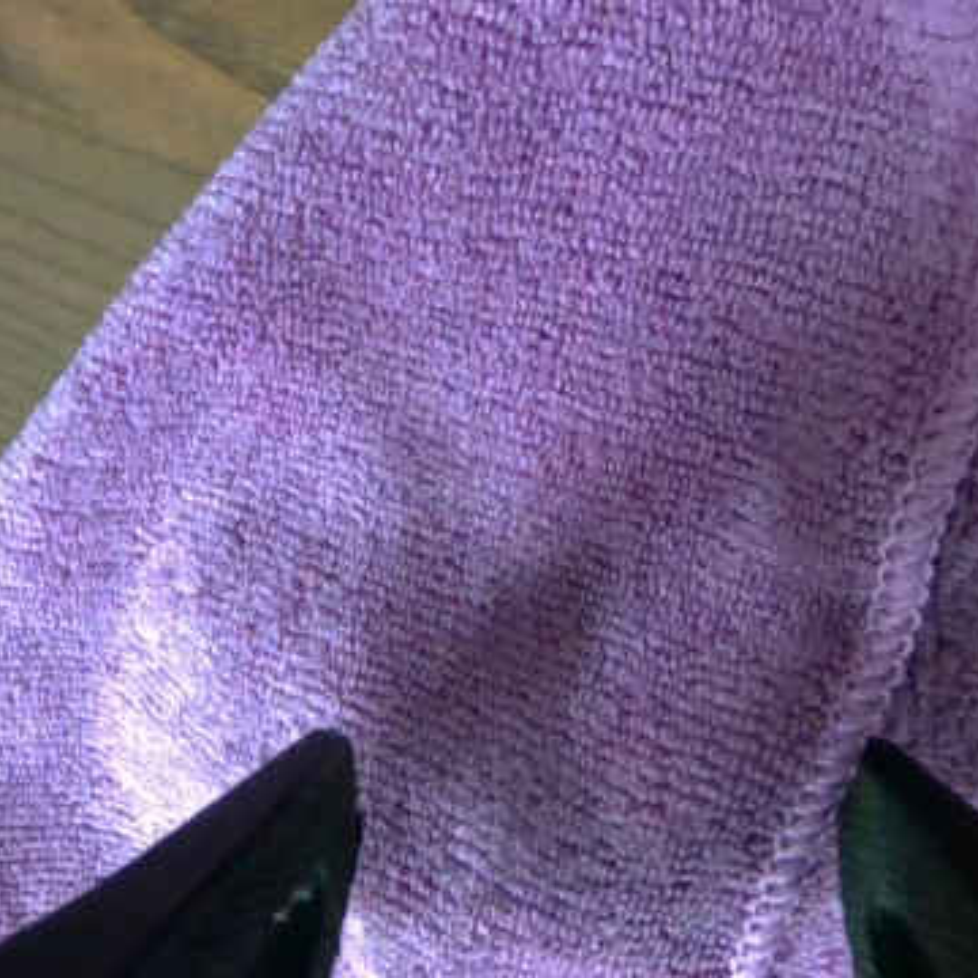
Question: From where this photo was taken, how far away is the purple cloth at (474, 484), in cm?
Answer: 10

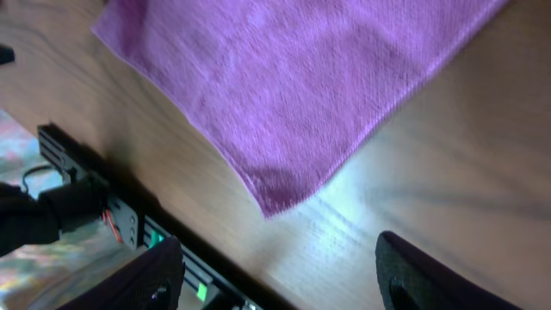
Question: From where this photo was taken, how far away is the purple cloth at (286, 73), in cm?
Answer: 23

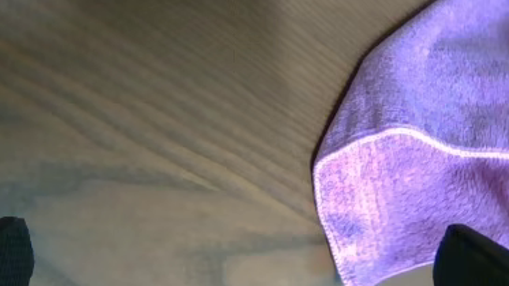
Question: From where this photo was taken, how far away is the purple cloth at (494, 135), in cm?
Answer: 32

